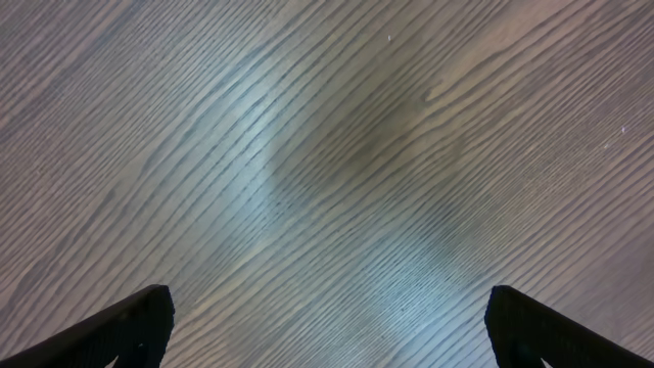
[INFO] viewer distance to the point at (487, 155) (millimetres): 285
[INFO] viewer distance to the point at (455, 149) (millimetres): 283
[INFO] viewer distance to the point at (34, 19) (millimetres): 246
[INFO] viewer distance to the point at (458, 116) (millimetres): 277
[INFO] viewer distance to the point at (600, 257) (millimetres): 310
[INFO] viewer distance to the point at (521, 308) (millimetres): 79
